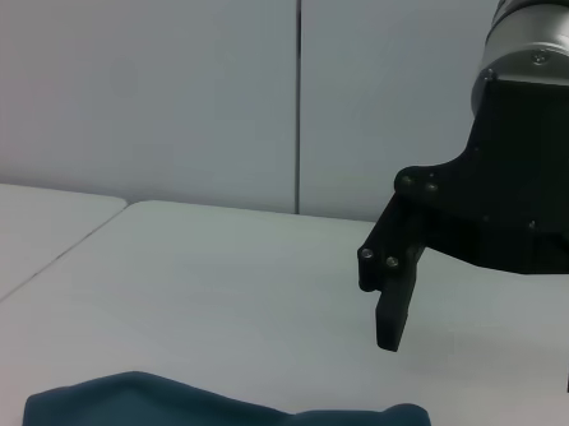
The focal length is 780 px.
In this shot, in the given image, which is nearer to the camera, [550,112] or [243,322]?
[550,112]

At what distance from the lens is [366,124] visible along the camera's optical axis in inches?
32.63

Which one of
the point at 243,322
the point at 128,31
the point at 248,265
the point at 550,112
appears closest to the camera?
the point at 550,112

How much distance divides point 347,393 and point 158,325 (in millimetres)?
166

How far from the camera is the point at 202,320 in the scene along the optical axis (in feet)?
2.035

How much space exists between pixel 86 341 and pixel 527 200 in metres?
0.365

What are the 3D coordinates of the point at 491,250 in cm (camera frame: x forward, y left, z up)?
(35.4, -9.2, -1.7)

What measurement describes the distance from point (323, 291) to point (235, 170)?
0.250 meters

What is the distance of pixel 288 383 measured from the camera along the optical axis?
53.9 cm

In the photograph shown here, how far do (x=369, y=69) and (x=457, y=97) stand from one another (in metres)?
0.093

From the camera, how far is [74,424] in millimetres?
476

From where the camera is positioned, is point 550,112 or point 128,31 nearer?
point 550,112

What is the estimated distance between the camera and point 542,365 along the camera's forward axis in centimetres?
57.4

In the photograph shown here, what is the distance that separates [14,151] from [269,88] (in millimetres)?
337

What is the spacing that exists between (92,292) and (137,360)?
12.3 centimetres

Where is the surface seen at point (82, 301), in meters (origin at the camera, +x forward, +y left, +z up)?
(0.646, 0.169, -0.074)

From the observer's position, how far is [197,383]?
53.6 cm

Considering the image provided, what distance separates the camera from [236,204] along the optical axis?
89.2 centimetres

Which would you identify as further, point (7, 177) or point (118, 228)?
point (7, 177)

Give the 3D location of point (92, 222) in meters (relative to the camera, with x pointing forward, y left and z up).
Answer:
(0.823, 0.205, -0.010)

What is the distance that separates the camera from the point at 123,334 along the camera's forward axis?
596mm

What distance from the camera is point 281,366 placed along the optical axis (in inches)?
21.99

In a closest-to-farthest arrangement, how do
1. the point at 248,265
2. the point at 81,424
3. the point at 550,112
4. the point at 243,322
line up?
1. the point at 550,112
2. the point at 81,424
3. the point at 243,322
4. the point at 248,265
